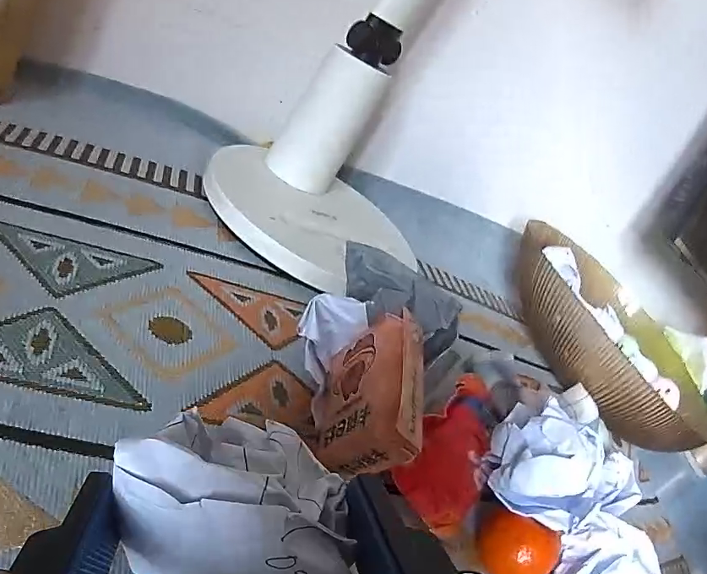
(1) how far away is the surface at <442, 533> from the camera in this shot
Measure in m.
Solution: 0.203 metres
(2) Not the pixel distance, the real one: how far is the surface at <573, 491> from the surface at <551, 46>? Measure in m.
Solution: 0.395 metres
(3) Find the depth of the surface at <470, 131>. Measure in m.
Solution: 0.458 metres
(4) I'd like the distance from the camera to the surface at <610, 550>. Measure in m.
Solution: 0.196 metres
